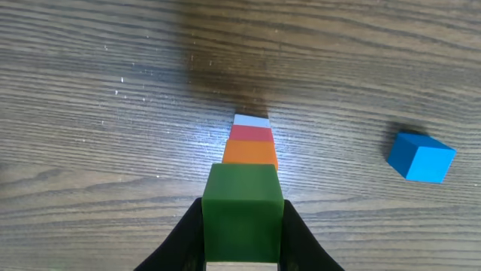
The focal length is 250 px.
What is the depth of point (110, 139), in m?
0.195
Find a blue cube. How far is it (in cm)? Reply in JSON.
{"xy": [422, 157], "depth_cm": 16.5}
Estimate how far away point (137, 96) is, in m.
0.182
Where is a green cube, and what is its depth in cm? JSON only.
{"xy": [243, 199], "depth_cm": 8.1}
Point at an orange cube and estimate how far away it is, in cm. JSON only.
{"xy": [244, 151], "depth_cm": 12.3}
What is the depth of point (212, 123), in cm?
18.8
